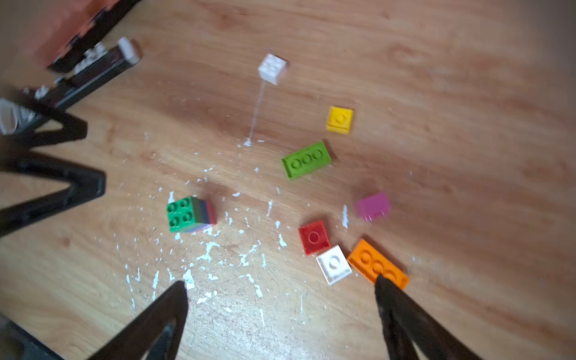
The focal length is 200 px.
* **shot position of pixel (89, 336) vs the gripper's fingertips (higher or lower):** lower
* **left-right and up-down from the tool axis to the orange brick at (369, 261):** 10.4 cm to the right, 10.8 cm down
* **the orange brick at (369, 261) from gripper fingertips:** 18.7 cm
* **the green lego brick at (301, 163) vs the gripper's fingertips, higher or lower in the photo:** higher
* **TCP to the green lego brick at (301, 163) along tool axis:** 20.2 cm
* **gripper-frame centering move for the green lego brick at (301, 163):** 2.5 cm to the right, 2.6 cm down
